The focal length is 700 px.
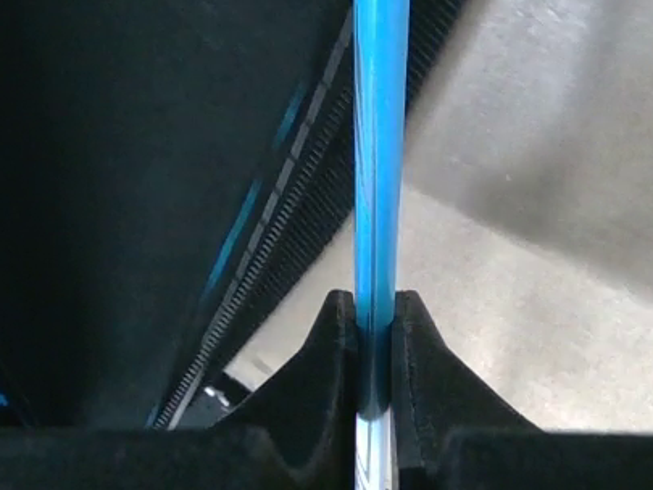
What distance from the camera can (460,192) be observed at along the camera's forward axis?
0.164 metres

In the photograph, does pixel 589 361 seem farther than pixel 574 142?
Yes

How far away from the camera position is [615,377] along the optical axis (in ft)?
0.533

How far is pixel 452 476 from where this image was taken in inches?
1.35

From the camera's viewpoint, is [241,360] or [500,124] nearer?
[500,124]

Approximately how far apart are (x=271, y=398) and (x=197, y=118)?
12.1cm

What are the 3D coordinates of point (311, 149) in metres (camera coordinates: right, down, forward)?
(-0.003, -0.025, 0.180)

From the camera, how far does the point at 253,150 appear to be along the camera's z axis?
19.0 cm

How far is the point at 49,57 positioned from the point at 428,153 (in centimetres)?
11.7

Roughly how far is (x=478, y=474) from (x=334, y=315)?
0.093 m

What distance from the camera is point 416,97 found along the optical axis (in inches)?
6.21

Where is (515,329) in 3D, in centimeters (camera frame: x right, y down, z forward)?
(4.8, 2.1, 17.4)

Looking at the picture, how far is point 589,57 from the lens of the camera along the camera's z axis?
0.129 meters

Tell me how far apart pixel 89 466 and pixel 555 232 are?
0.135 metres

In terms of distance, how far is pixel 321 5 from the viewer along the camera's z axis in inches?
6.26

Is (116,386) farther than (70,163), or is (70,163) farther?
(116,386)

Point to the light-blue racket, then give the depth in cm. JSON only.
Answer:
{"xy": [382, 76], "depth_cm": 9.2}

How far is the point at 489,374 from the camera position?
0.618 feet
